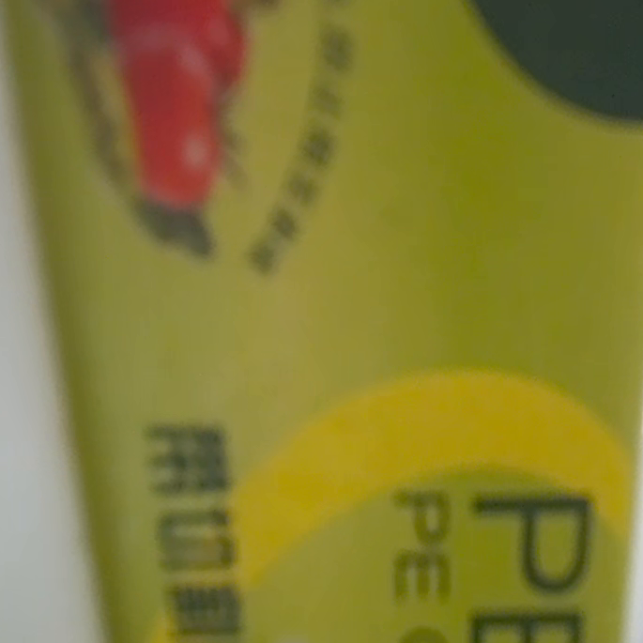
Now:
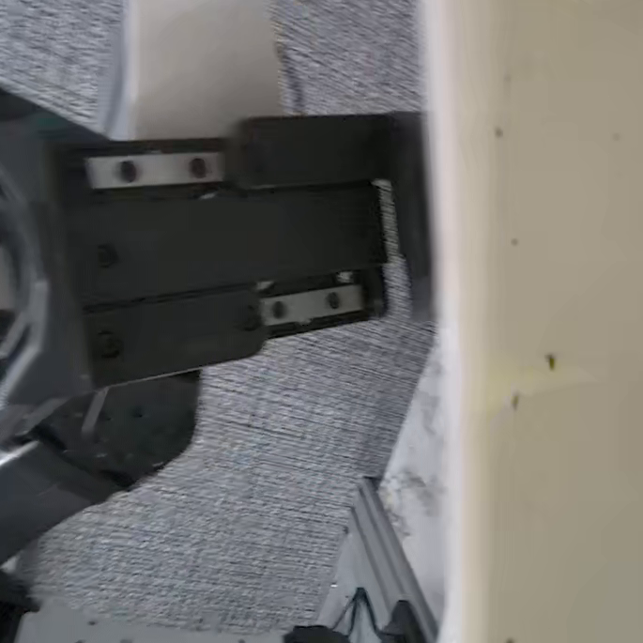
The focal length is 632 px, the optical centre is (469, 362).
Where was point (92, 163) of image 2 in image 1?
moved
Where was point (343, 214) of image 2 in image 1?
moved
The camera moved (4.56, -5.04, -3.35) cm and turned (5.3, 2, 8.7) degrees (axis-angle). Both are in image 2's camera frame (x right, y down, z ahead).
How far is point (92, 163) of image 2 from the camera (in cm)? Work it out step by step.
Same point in image 1: it moved, so can't triangulate
Depth by eye ≈ 18.0 cm
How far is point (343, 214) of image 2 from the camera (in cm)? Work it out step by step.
Same point in image 1: it moved, so can't triangulate
Depth by eye ≈ 21.1 cm
